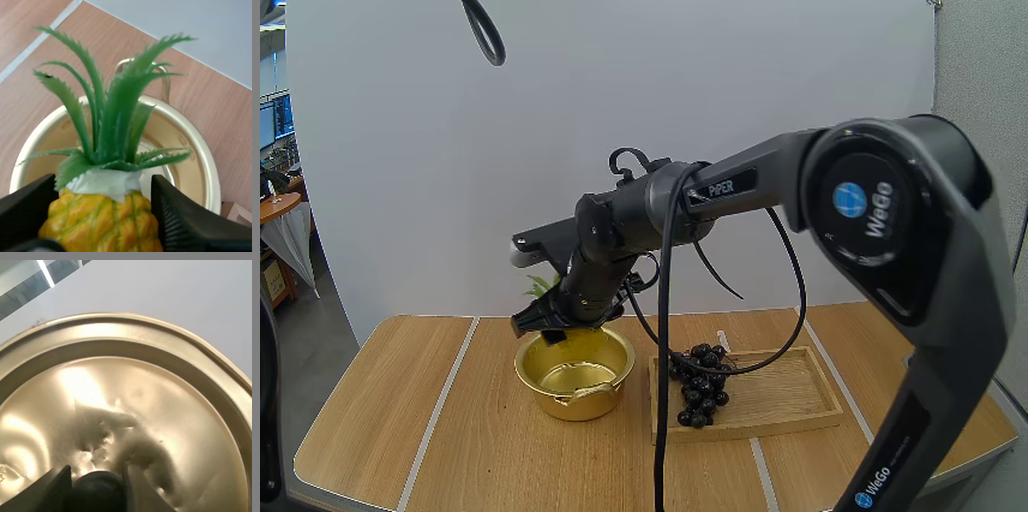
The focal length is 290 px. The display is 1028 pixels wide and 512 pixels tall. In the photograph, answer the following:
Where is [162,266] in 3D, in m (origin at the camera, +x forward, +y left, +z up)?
(0.413, -0.051, 0.165)

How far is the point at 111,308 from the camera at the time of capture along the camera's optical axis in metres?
0.40

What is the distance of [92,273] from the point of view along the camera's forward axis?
0.41m

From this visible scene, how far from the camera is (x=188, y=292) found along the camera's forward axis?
401 mm

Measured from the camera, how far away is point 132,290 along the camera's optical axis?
1.330 ft

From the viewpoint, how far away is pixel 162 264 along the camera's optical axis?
1.357 ft

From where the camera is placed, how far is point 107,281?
1.346 feet

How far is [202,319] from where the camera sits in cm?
39.0

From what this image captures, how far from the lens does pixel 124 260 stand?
0.42 metres

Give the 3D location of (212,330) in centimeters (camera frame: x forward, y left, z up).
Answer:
(38.6, -11.4, 7.3)

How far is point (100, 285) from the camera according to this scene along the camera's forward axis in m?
0.41
